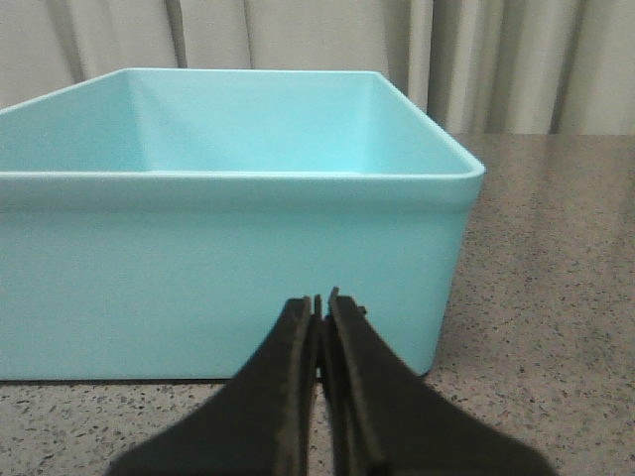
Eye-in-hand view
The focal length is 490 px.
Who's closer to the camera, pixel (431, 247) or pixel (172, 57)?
Pixel (431, 247)

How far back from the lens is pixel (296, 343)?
About 92 mm

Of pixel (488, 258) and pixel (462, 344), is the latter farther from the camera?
No

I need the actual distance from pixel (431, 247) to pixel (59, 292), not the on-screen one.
About 148 mm

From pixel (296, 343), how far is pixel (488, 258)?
About 272 mm

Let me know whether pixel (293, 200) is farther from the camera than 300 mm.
No

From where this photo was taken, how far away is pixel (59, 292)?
About 194 mm

